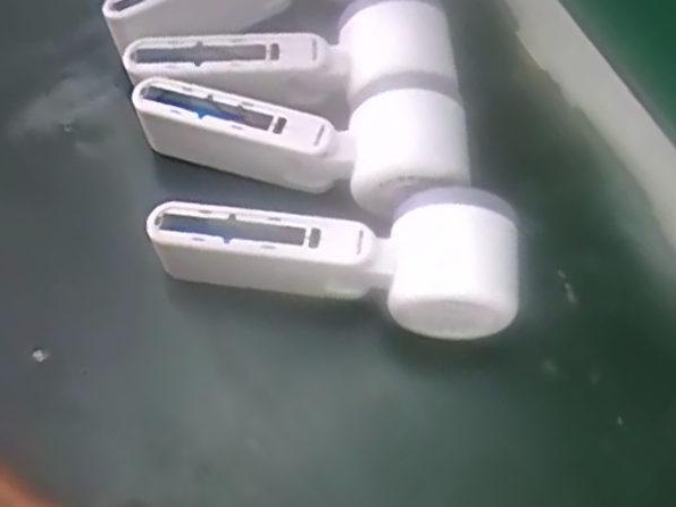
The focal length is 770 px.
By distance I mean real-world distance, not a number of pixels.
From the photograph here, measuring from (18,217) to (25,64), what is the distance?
9.8cm

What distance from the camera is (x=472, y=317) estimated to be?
1.139 feet

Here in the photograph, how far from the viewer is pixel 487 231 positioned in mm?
334

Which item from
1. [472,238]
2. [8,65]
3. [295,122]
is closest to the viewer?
[472,238]

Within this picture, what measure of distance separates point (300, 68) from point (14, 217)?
0.160 m

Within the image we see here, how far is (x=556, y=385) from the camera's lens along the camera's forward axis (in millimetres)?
364

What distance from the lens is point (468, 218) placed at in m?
0.332

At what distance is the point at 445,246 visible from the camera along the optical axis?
333 millimetres

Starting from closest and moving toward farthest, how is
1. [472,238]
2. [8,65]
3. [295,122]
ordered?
[472,238], [295,122], [8,65]

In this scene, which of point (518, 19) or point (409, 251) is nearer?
point (409, 251)

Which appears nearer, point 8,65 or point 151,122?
point 151,122

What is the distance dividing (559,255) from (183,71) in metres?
0.213

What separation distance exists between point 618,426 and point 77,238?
275 millimetres

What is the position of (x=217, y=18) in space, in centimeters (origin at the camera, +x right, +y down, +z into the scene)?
(-6.5, -12.6, 41.2)

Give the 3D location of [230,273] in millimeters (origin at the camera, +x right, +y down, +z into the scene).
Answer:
(-51, 9, 362)

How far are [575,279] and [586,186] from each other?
55mm

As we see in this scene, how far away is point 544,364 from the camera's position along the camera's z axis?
0.367 metres

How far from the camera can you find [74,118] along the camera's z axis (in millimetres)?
403

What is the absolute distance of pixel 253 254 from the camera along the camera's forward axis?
1.132 ft

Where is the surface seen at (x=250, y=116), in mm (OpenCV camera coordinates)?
(-43, -68, 379)

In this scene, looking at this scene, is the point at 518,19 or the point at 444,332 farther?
the point at 518,19

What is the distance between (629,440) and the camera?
35.4 centimetres

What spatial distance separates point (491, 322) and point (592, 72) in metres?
0.184
